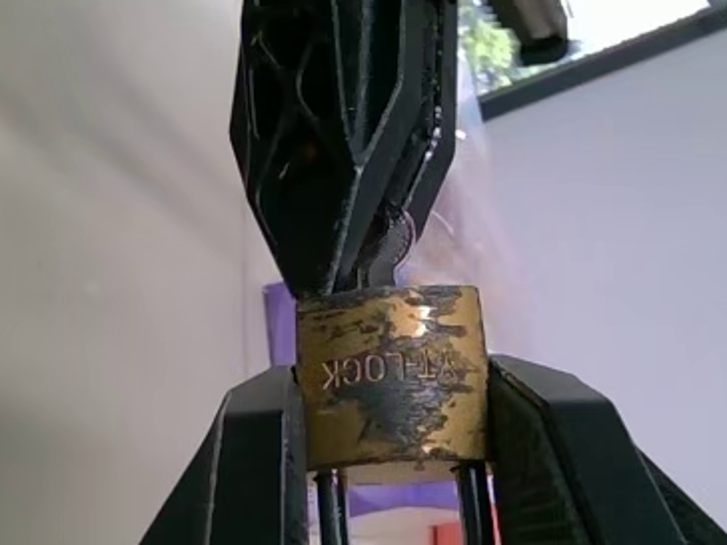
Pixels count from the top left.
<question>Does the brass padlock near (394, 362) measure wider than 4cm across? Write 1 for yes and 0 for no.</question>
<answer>0</answer>
